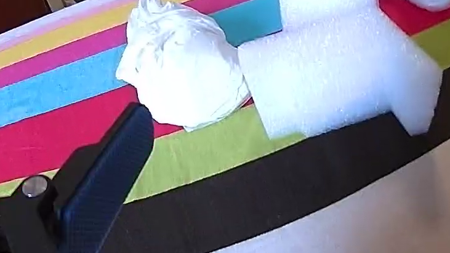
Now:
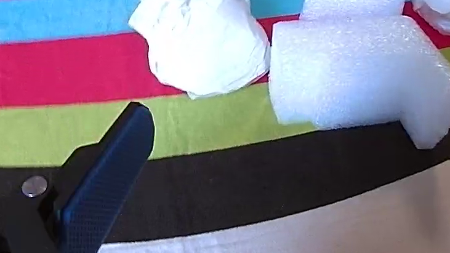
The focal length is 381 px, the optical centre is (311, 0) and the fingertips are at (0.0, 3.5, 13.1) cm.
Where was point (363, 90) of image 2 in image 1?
[340, 91]
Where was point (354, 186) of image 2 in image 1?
[349, 185]
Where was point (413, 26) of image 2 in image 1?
[379, 15]
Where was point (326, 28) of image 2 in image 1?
[288, 40]
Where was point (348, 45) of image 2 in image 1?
[312, 52]
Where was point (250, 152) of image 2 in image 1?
[246, 170]
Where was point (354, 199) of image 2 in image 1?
[349, 198]
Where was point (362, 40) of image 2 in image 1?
[325, 44]
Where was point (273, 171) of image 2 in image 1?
[268, 185]
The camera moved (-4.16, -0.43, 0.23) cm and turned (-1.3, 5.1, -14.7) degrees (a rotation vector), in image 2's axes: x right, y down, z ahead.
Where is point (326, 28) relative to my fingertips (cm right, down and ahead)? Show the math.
Match in image 1: (288, 40)
Lens distortion: small
With the camera's turn undone = (288, 40) rotated by (1.3, -5.1, 14.7) degrees = (246, 20)
Parallax in x = 246 - 326 = -80 px
Pixels from centre = 246 - 311 = -65 px
Depth = (focal length · move right - pixels from centre · move ahead) / parallax = (381 · (-4.16) - (-65) · 0.23) / (-80) = (-1584.96 - (-14.95)) / (-80) = -1570.01 / (-80) = 19.6 cm
Right of the camera = (x - centre x) · depth / focal length = (326 - 311) · 19.6 / 381 = 0.8 cm
Down from the camera = (y - centre y) · depth / focal length = (28 - 0) · 19.6 / 381 = 1.4 cm
Offset = (right, down, depth) - fingertips = (0.8, 1.4, 19.6) - (0.0, 3.5, 13.1) = (0.8, -2.1, 6.5) cm
If I closed now, would that point be between the fingertips? no
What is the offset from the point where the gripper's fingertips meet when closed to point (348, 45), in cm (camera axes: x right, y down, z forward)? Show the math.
Match in image 1: (312, 52)
Lens distortion: small
With the camera's turn undone = (312, 52) rotated by (1.3, -5.1, 14.7) degrees = (266, 38)
Parallax in x = 266 - 348 = -82 px
Pixels from centre = 266 - 311 = -45 px
Depth = (focal length · move right - pixels from centre · move ahead) / parallax = (381 · (-4.16) - (-45) · 0.23) / (-82) = (-1584.96 - (-10.35)) / (-82) = -1574.61 / (-82) = 19.2 cm
Right of the camera = (x - centre x) · depth / focal length = (348 - 311) · 19.2 / 381 = 1.9 cm
Down from the camera = (y - centre y) · depth / focal length = (45 - 0) · 19.2 / 381 = 2.3 cm
Offset = (right, down, depth) - fingertips = (1.9, 2.3, 19.2) - (0.0, 3.5, 13.1) = (1.9, -1.2, 6.1) cm
If I closed now, would that point be between the fingertips? no
